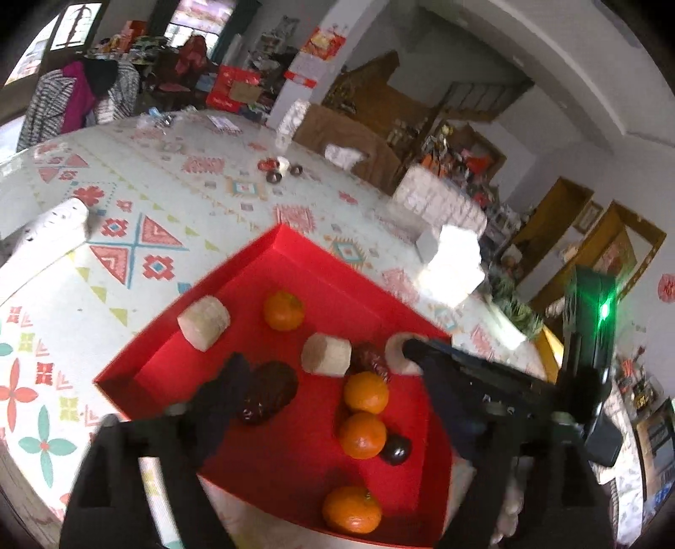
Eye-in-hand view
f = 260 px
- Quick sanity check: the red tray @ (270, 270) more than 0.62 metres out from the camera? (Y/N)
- N
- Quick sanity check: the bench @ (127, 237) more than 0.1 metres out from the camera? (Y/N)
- Y
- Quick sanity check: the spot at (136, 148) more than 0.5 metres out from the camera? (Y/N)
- N
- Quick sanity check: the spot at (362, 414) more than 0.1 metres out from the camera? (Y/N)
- Y
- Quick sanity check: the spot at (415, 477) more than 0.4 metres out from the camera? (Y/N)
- N
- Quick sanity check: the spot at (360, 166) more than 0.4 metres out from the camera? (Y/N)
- Y
